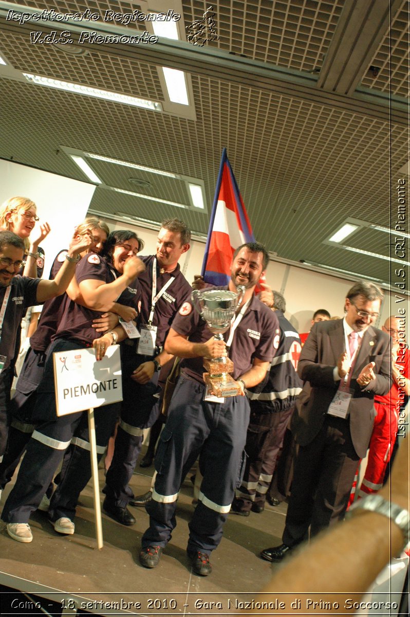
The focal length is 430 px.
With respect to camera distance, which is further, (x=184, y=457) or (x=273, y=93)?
(x=273, y=93)

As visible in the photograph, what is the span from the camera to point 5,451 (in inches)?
96.8

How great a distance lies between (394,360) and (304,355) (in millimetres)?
558

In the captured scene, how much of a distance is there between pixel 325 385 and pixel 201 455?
2.91ft

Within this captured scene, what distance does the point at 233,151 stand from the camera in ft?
14.2

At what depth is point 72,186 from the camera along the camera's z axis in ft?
16.2

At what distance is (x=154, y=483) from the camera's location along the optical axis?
243 centimetres

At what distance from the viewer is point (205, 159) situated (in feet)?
15.4

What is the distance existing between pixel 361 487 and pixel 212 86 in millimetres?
3478

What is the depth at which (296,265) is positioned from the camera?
20.4ft

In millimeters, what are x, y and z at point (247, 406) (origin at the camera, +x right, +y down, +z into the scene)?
(255, 582, 2582)

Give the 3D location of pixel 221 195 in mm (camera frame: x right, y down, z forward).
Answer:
(125, -870, 3352)

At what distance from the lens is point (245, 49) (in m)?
2.90

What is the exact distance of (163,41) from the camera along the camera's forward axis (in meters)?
3.00

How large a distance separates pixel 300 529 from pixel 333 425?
73cm

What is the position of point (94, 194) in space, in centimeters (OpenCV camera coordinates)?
(-161, -167, 635)

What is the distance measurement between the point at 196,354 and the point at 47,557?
1231mm

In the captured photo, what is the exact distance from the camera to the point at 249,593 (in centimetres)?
221

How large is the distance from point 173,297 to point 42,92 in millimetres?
2547

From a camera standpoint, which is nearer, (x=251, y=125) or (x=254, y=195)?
(x=251, y=125)

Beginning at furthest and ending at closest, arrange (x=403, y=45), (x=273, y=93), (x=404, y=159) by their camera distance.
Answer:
(x=273, y=93) > (x=403, y=45) > (x=404, y=159)

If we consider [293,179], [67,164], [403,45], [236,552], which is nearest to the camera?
[403,45]

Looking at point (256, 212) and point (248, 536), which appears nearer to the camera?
point (248, 536)
